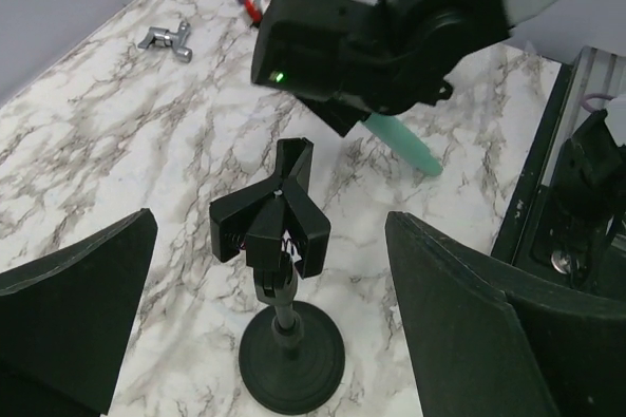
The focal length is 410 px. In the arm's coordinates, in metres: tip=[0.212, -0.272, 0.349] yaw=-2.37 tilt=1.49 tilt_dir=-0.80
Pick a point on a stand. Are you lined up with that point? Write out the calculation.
Stand: pixel (284, 225)
Where the gripper would land if it went straight down: (276, 253)
Gap right in the image ~ 0.003 m
Gap up in the image ~ 0.011 m
Image right, in the arm's axes = (cos(yaw), sin(yaw)) = (cos(-2.37), sin(-2.37)) = (-0.717, -0.697)
Image up, in the arm's axes = (-sin(yaw), cos(yaw)) = (0.697, -0.717)
Move = gap right * image right + gap up * image up = 0.003 * (-0.717, -0.697) + 0.011 * (0.697, -0.717) = (0.006, -0.010) m
New position = tip + move = (0.212, -0.272) + (0.006, -0.010) = (0.218, -0.282) m
Length of the move = sqrt(0.006**2 + (-0.010)**2) = 0.012 m
Lined up (within 0.02 m)? 0.012 < 0.02, so yes
